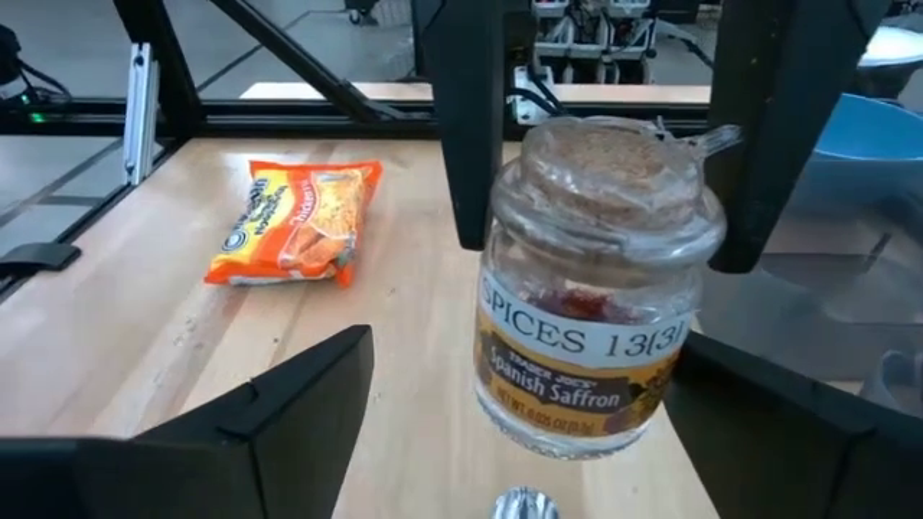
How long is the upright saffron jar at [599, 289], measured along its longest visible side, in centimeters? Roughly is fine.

6 centimeters

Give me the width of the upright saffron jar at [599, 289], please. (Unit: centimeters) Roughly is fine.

4 centimeters

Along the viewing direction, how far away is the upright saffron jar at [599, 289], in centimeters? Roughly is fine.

7 centimeters

